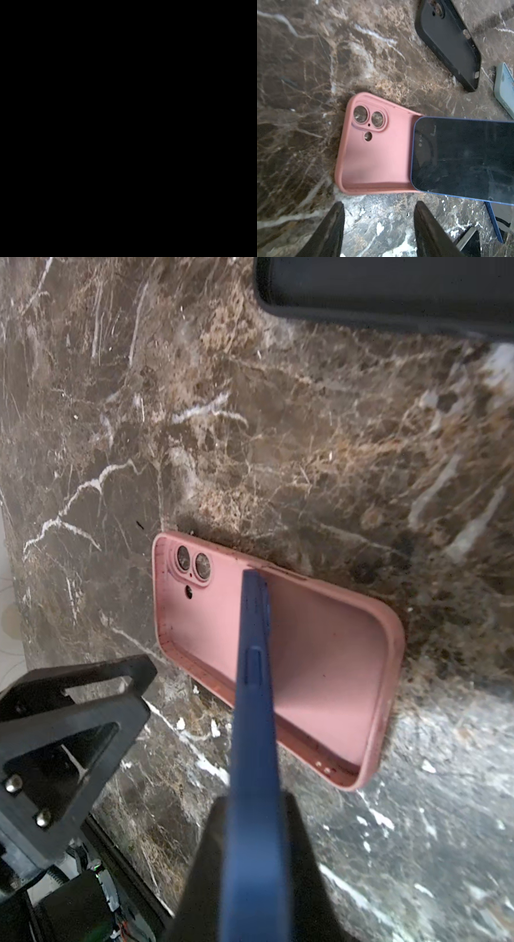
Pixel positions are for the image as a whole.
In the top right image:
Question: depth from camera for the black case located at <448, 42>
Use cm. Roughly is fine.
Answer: about 21 cm

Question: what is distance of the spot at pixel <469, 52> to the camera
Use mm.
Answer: about 244 mm

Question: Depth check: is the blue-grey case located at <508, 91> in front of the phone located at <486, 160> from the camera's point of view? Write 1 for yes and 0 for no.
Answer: 0

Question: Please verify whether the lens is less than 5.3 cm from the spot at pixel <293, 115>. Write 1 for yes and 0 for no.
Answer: 0

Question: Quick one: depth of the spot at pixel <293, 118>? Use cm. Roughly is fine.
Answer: about 9 cm

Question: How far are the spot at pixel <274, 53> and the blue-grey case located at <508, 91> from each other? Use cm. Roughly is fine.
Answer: about 45 cm

